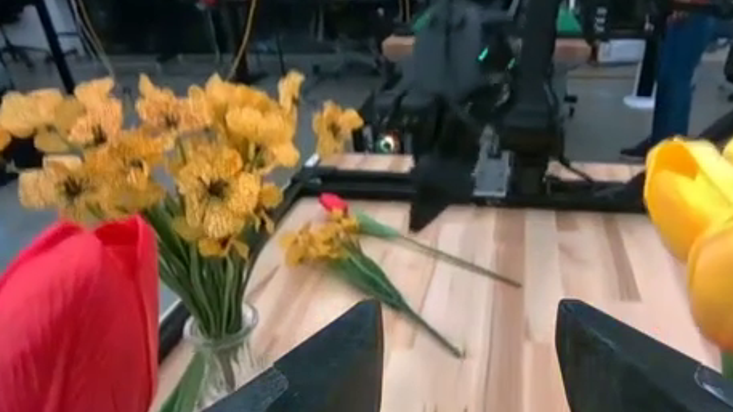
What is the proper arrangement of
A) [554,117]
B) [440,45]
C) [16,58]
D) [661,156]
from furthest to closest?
1. [16,58]
2. [554,117]
3. [440,45]
4. [661,156]

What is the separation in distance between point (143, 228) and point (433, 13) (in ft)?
1.266

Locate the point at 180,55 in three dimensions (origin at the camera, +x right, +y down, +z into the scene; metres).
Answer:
(-1.737, -1.417, 5.194)

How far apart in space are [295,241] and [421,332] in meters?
0.217

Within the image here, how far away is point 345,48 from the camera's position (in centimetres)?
492.8

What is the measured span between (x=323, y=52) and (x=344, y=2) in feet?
2.037

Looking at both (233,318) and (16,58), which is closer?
(233,318)

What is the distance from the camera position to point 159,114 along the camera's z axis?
26.4 centimetres

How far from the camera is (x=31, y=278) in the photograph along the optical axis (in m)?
0.088

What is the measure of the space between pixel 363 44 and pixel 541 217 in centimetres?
433.9

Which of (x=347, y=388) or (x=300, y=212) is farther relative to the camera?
(x=300, y=212)

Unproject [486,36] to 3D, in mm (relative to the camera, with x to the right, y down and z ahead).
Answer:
(96, -134, 411)

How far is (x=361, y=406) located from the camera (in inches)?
3.29

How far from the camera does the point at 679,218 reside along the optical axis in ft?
0.429

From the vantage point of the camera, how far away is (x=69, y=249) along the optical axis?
0.090 metres

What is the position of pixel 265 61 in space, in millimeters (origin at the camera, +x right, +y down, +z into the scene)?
(-919, -1333, 5026)

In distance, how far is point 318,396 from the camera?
0.065 metres

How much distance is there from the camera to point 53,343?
87mm

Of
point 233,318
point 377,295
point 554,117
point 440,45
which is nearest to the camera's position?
point 233,318

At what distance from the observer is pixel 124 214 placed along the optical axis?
0.232 meters

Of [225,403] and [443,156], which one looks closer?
[225,403]

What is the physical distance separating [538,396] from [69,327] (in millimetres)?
443

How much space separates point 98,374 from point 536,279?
57.6 centimetres
